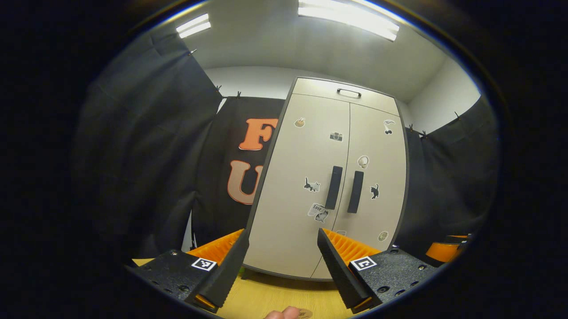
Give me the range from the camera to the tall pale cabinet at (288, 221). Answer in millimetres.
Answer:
403 mm
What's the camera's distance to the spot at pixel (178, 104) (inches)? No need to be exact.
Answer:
24 in
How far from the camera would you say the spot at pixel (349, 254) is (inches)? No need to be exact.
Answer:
3 in
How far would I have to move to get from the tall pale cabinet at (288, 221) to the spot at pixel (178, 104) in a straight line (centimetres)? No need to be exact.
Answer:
89 cm
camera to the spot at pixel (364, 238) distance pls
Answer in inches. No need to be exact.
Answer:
14 in
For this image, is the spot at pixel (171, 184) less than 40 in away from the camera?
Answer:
Yes
